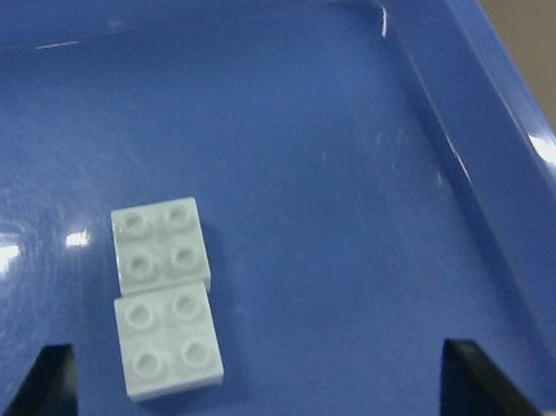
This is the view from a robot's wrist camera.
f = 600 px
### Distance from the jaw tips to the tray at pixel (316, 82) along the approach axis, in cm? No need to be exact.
13 cm

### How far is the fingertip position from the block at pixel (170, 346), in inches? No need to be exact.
2 in

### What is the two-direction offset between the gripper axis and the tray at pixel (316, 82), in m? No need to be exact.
right: 0.04 m; up: 0.07 m

